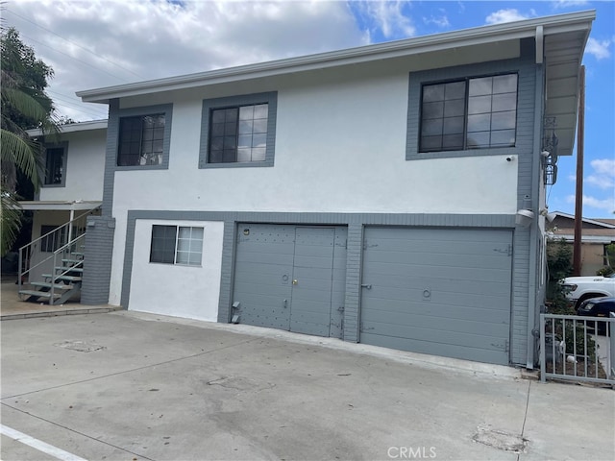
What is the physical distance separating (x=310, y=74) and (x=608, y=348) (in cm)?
737

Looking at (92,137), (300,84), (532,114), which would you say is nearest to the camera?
(532,114)

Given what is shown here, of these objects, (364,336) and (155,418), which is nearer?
(155,418)

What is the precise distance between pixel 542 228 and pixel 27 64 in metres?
20.6

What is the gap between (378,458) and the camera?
3.89 m

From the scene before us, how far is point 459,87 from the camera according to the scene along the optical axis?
828 cm

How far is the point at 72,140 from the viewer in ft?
49.8

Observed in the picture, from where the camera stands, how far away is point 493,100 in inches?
315

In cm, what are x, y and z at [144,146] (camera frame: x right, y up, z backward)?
(-439, 227, -1202)

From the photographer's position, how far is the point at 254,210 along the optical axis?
1018cm

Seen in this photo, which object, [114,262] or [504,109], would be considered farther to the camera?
[114,262]

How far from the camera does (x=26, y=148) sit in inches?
468

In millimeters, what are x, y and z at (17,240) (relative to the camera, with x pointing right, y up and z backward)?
(-11808, -411, -18156)

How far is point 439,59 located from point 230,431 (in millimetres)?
7259

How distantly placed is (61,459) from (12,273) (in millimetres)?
18297

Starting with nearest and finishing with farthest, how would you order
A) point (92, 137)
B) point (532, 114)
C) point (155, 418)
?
point (155, 418) < point (532, 114) < point (92, 137)

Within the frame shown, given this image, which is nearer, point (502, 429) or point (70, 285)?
point (502, 429)

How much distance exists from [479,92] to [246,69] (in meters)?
4.84

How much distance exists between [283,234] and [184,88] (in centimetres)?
437

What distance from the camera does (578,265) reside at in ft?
62.5

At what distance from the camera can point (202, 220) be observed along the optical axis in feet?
35.5

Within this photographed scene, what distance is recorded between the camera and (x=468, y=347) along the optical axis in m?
7.80

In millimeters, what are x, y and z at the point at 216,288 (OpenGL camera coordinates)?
(-2137, -1368, -10484)
